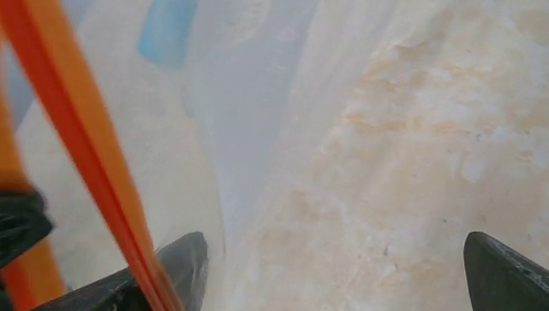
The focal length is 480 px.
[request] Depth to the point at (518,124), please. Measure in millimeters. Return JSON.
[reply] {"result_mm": 259}
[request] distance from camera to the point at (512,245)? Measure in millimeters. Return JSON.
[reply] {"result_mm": 239}
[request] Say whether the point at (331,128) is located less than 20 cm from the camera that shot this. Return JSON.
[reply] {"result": false}
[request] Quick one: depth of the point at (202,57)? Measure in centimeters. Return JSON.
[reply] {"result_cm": 45.0}
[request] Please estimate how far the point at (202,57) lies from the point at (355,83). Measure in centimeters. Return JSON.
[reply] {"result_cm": 16.6}
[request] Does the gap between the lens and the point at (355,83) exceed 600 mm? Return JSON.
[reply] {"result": false}
